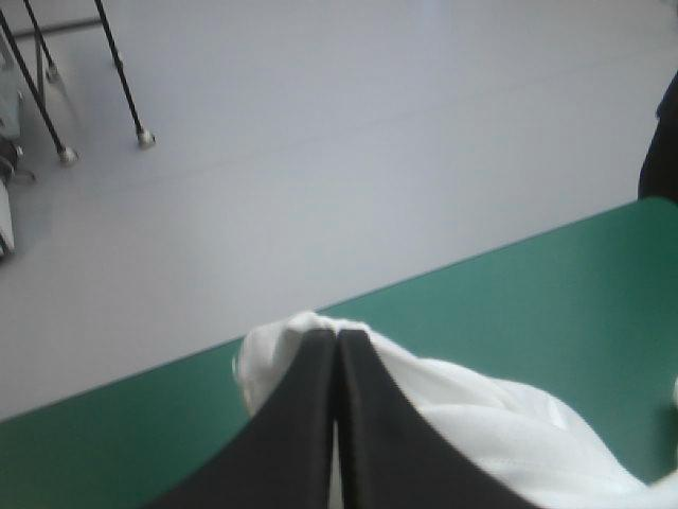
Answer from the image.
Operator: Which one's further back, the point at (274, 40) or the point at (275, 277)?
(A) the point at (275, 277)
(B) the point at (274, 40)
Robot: B
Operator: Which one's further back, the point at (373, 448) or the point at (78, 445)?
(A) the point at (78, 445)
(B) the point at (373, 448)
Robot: A
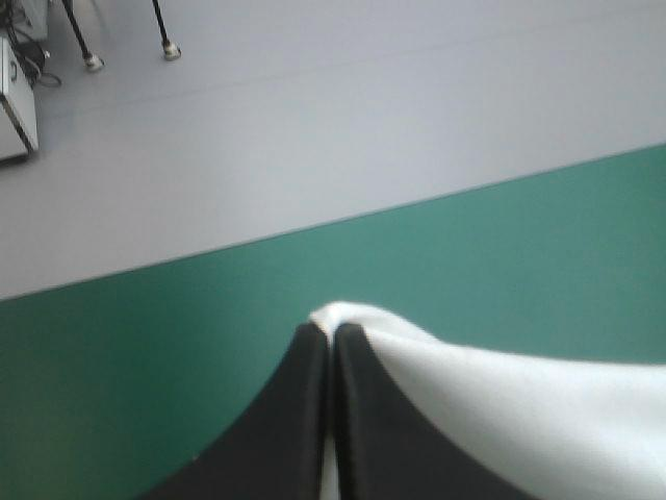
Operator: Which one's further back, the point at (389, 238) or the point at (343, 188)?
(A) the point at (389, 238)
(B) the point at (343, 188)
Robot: B
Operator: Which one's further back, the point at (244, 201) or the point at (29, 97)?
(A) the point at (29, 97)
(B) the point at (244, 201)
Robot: A
